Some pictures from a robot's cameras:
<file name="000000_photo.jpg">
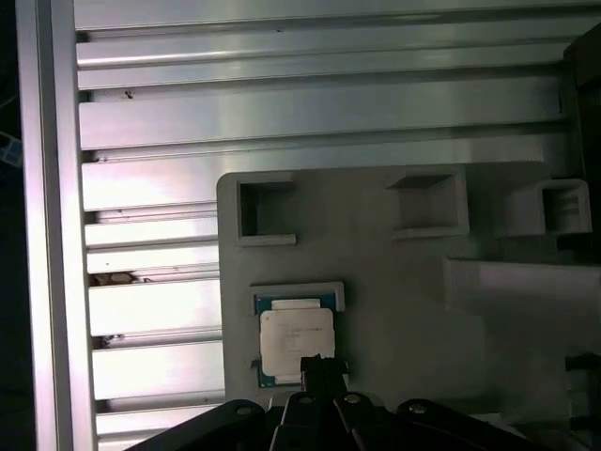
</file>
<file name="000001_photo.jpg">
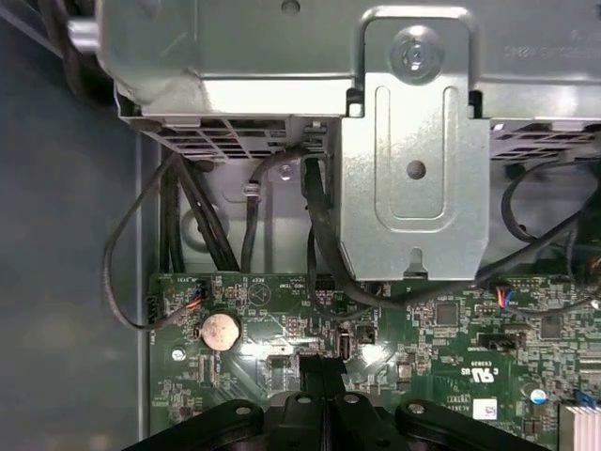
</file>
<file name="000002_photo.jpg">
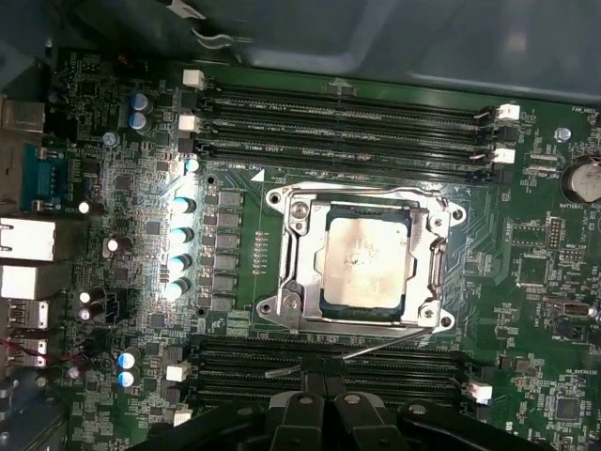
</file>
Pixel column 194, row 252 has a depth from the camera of 18.7 centimeters.
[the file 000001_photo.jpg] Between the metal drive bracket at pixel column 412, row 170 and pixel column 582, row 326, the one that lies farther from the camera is pixel column 582, row 326.
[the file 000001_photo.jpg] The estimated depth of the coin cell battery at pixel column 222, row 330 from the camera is 19.7 centimeters.
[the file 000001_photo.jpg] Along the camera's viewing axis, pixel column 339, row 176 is 12.3 centimeters out.
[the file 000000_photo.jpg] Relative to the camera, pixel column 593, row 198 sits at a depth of 23.1 centimeters.
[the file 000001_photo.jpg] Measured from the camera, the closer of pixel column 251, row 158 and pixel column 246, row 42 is pixel column 246, row 42.
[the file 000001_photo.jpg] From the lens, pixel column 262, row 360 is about 20.4 centimeters away.
